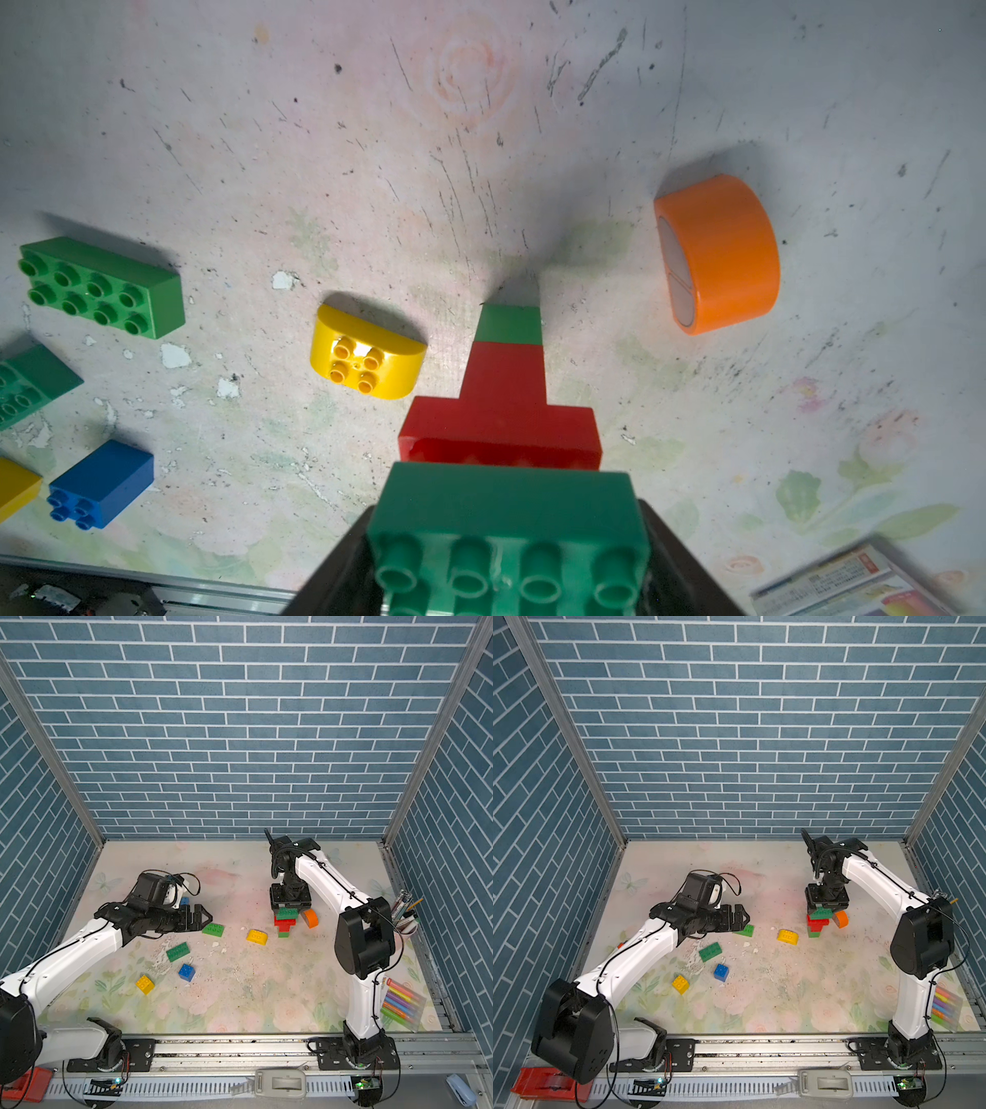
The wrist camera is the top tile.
Input: I'm teleoperating. How do I nudge the gripper in its own frame to get to the top green brick near (507,507)?
Output: right: 0.1 inches, then up: 0.7 inches, then back: 0.4 inches
